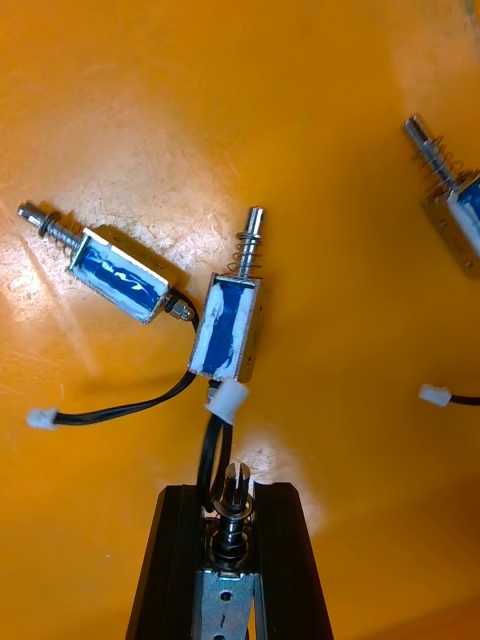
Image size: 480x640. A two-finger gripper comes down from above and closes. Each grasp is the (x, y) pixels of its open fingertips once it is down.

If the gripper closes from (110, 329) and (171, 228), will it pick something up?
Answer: Yes

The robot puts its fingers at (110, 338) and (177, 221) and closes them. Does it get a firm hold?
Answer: Yes

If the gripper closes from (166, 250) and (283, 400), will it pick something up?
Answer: No

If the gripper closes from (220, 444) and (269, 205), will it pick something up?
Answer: Yes

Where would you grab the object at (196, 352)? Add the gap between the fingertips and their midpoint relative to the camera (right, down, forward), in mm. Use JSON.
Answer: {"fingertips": [[205, 193], [239, 446]], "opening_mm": 84, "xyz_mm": [-2, 6, 126]}

